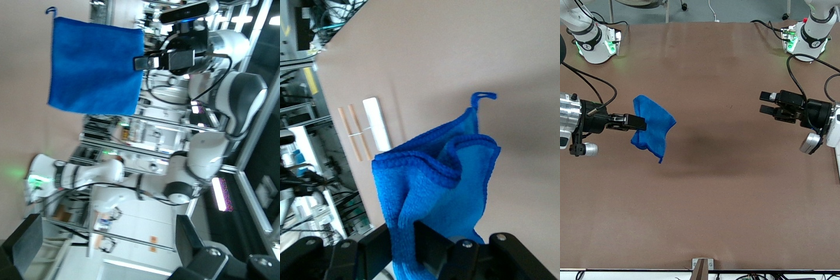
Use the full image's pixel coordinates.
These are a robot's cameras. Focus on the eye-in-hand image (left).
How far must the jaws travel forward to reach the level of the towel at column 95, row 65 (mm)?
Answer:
279
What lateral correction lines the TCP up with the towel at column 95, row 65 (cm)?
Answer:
4.3 to the left
